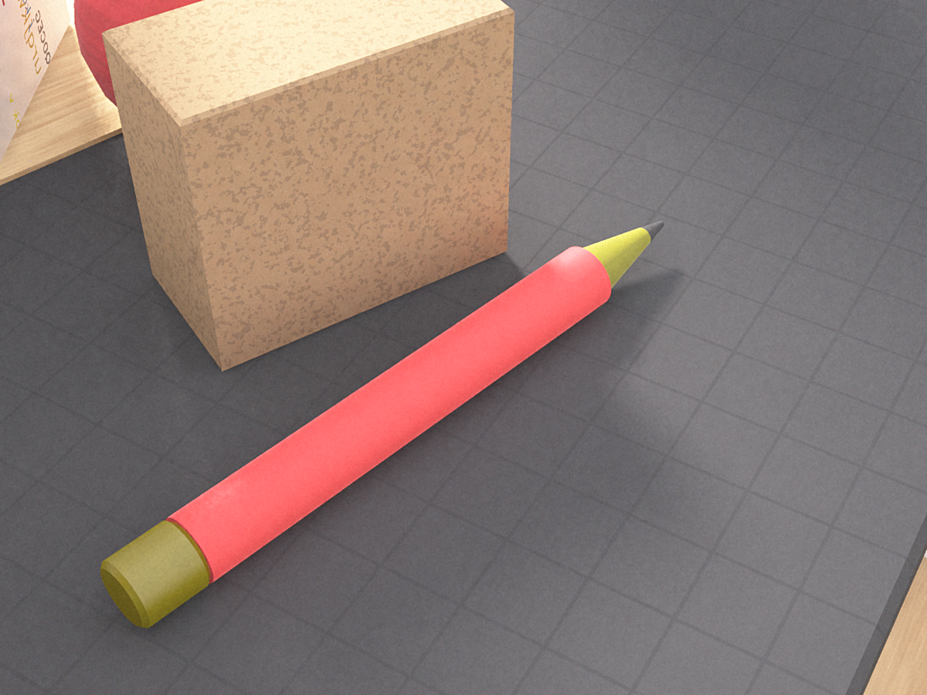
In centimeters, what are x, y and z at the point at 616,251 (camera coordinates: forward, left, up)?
(29.7, -3.3, 2.1)

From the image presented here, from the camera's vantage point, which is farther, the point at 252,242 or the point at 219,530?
the point at 252,242

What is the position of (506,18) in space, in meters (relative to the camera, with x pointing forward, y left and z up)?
(0.270, -0.008, 0.064)

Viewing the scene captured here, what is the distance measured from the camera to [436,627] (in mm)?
242

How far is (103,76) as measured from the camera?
0.313 meters

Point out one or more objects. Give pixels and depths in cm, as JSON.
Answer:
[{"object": "marker", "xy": [361, 432], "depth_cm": 25.8}]

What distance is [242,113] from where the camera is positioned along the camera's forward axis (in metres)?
0.248

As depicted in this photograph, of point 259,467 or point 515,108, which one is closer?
point 259,467

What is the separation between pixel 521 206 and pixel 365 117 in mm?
70

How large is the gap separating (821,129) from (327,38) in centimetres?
14.5

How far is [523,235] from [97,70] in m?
0.104

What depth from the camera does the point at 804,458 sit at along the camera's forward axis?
0.270 metres

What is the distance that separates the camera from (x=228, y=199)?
0.848 feet

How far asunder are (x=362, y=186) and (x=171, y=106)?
0.045 metres

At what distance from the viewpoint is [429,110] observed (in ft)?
0.895

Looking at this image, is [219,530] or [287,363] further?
[287,363]

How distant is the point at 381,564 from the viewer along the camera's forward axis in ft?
0.826

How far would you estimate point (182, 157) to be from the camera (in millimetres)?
248
